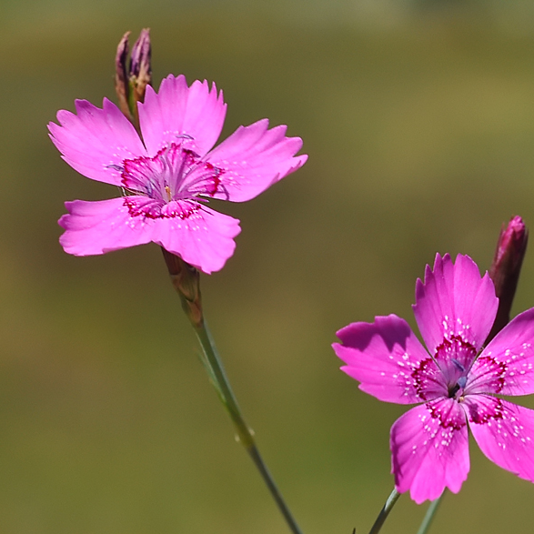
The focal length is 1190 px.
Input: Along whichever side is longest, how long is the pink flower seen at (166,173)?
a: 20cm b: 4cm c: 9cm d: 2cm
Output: d: 2cm
